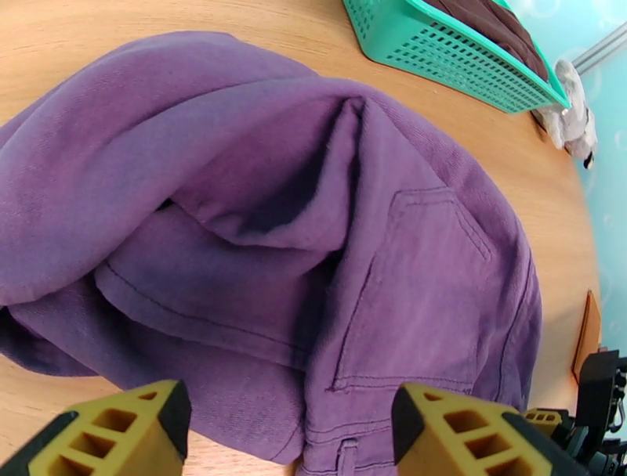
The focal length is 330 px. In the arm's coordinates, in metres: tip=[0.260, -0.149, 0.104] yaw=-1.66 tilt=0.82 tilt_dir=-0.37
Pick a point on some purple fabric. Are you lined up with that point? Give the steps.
Purple fabric: pixel (230, 220)
Where the gripper would land, going straight down: (254, 375)
Error right in the picture ≈ -0.017 m
Error up in the picture ≈ 0.079 m
Picture right, in the arm's axes = (cos(yaw), sin(yaw)) = (cos(-1.66), sin(-1.66)) = (-0.089, -0.996)
Picture up, in the arm's axes = (-sin(yaw), cos(yaw)) = (0.996, -0.089)
Move = error right × picture right + error up × picture up = -0.017 × (-0.089, -0.996) + 0.079 × (0.996, -0.089) = (0.080, 0.010) m
New position = tip + move = (0.260, -0.149) + (0.080, 0.010) = (0.340, -0.139) m
Distance to move = √(0.080² + 0.010²) = 0.081 m
Lined up (within 0.02 m)? 0.081 ≥ 0.02, so no
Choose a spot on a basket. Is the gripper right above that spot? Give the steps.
Basket: pixel (407, 35)
Where the gripper would land, going straight down: (254, 375)
Error right in the picture ≈ 0.115 m
Error up in the picture ≈ 0.264 m
Picture right, in the arm's axes = (cos(yaw), sin(yaw)) = (cos(-1.66), sin(-1.66)) = (-0.089, -0.996)
Picture up, in the arm's axes = (-sin(yaw), cos(yaw)) = (0.996, -0.089)
Move = error right × picture right + error up × picture up = 0.115 × (-0.089, -0.996) + 0.264 × (0.996, -0.089) = (0.253, -0.138) m
New position = tip + move = (0.260, -0.149) + (0.253, -0.138) = (0.513, -0.287) m
Distance to move = √(0.253² + (-0.138)²) = 0.288 m
Lined up (within 0.02 m)? 0.288 ≥ 0.02, so no
